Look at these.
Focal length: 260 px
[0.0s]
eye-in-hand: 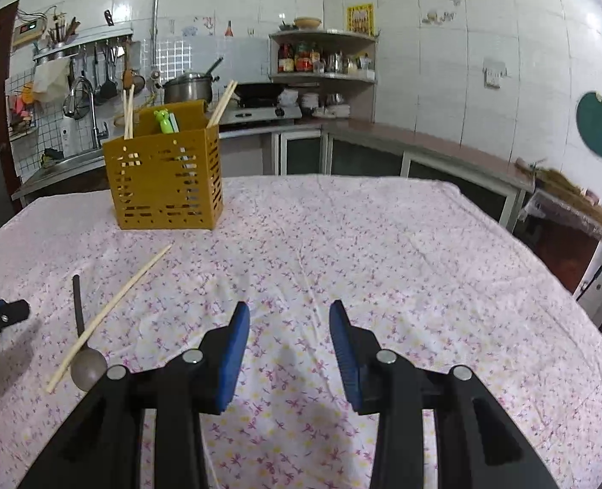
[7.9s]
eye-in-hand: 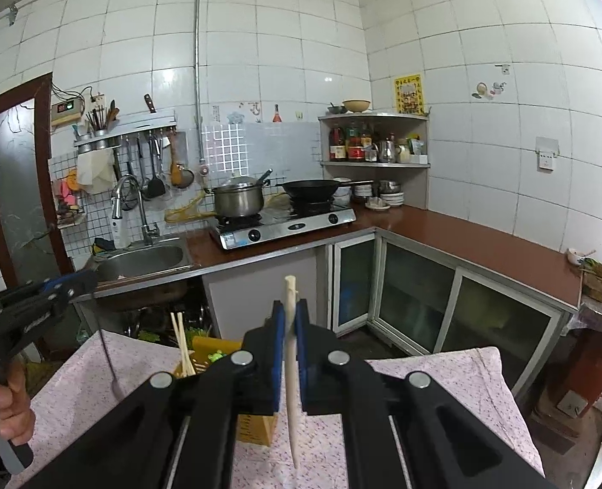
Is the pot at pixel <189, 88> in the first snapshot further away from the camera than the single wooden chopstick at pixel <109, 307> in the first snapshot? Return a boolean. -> True
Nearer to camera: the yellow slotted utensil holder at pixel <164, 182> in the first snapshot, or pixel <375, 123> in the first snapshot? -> the yellow slotted utensil holder at pixel <164, 182> in the first snapshot
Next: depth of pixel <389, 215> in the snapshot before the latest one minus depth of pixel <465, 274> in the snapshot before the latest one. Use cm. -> Close to 11.7 cm.
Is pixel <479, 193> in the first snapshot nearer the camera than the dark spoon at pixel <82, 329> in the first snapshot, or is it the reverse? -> I'd say the dark spoon at pixel <82, 329> in the first snapshot.
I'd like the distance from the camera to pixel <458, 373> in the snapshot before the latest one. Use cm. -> About 6.6 cm from the camera.
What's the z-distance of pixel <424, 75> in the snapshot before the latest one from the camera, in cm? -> 126.3 cm or so.
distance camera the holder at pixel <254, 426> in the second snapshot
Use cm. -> About 31.5 cm.
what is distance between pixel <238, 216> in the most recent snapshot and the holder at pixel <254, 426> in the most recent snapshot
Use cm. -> They're about 99.5 cm apart.
